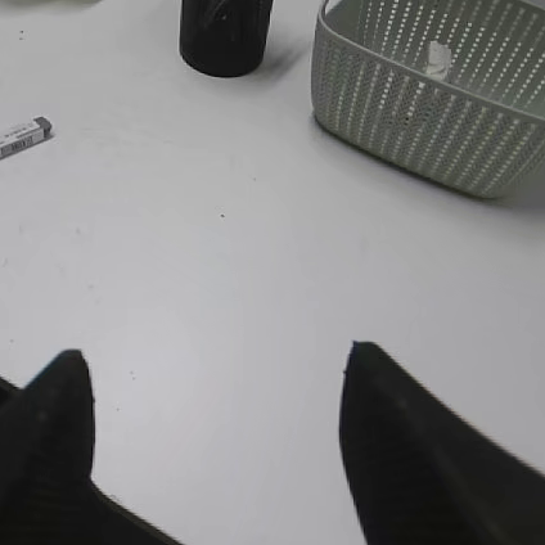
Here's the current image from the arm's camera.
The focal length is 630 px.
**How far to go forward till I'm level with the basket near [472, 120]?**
321 millimetres

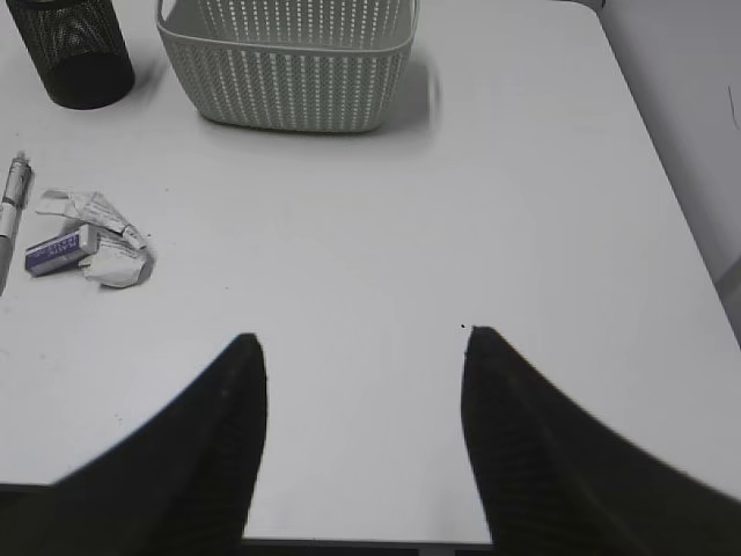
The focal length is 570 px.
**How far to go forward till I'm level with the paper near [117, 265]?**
266 millimetres

